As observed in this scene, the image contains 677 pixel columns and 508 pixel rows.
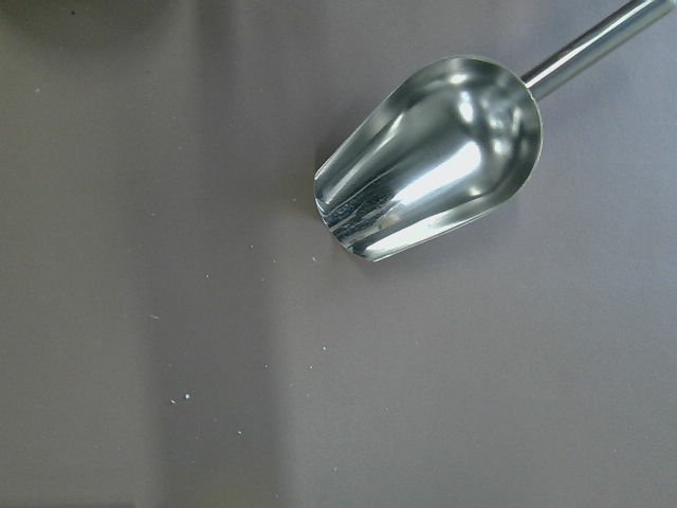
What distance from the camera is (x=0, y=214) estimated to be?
33.8cm

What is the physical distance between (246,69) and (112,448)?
0.923 feet

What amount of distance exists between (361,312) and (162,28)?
0.778ft

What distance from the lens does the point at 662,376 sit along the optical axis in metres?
0.341

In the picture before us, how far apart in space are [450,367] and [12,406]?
12.22 inches

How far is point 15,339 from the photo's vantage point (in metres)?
0.343

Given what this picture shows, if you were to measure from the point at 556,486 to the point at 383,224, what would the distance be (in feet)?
0.733

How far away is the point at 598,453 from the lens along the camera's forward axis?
0.344m

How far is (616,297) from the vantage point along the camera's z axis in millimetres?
338

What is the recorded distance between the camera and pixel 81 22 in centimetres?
33.2

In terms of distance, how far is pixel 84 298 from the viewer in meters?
0.341

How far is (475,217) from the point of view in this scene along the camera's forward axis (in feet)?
1.021

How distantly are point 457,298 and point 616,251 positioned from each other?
4.47 inches

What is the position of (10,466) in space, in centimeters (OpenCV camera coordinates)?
(-23.6, 15.3, 34.7)

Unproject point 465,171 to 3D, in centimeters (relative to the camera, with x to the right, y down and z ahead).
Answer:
(8.0, -5.1, 31.0)

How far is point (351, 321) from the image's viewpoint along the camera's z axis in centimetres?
34.0

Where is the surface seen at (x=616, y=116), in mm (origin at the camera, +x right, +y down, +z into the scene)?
(188, -92, 332)

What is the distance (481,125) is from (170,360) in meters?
0.262
